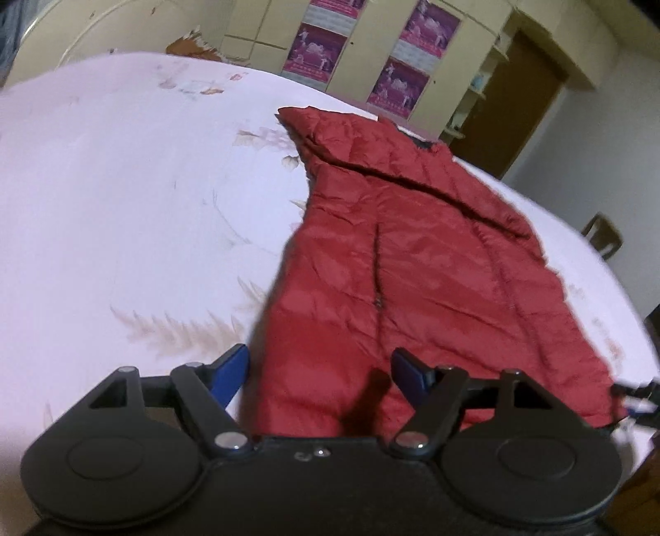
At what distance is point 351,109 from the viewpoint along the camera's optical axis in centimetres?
58.5

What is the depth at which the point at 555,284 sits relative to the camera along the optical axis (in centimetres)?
37.6

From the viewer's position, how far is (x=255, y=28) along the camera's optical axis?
6.012 ft

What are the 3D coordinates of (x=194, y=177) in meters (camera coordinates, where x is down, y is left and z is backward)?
(-0.082, 0.107, -0.226)

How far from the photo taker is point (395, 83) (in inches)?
85.36

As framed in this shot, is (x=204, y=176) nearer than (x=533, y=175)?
Yes

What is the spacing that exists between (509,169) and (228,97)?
12.314 ft

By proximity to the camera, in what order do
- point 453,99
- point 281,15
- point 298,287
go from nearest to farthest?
1. point 298,287
2. point 281,15
3. point 453,99

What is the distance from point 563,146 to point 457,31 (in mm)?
1696

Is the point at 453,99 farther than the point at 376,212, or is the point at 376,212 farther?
the point at 453,99

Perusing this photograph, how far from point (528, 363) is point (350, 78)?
8.535ft

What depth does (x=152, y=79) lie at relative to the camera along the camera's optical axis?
14.22 inches

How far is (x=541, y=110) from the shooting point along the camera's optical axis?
2.494 m

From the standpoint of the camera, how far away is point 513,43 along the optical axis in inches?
78.69

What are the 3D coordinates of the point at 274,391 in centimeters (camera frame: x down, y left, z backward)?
(4.6, 2.1, -12.0)

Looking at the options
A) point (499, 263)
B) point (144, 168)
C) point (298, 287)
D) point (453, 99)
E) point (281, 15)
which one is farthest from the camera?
point (453, 99)

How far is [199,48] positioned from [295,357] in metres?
1.944

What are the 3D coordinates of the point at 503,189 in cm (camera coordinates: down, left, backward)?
(-23.8, -47.5, -70.6)

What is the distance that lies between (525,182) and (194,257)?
3809 mm

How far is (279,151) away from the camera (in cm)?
31.7

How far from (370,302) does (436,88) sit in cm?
271.7

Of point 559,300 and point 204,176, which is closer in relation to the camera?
point 204,176

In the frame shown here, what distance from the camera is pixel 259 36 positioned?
6.197 ft
